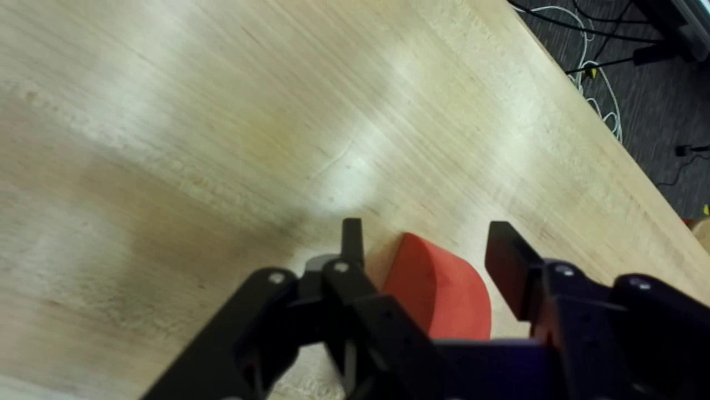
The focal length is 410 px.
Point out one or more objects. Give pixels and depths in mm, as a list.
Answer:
- red half-round block (460, 295): 177 mm

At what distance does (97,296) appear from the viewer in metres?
0.149

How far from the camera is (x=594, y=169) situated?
0.916 feet

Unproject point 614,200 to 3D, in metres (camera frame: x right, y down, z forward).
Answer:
(0.186, 0.000, 0.292)

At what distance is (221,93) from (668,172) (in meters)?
2.858

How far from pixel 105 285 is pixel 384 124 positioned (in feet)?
0.448

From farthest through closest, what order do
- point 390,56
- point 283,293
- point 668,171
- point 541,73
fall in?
point 668,171
point 541,73
point 390,56
point 283,293

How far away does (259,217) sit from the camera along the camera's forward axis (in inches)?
6.88

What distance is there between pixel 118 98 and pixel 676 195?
2.999m

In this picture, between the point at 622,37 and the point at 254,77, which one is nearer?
the point at 254,77

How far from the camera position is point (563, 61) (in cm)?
184.7

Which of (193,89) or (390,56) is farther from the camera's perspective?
(390,56)

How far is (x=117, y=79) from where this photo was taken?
14.8 centimetres

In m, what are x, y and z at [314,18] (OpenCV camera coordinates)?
(-0.018, -0.081, 0.182)

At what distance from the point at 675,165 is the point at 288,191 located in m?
2.903

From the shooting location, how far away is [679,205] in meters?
2.421

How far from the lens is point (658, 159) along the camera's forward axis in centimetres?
228.1

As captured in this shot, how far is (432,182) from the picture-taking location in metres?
0.217
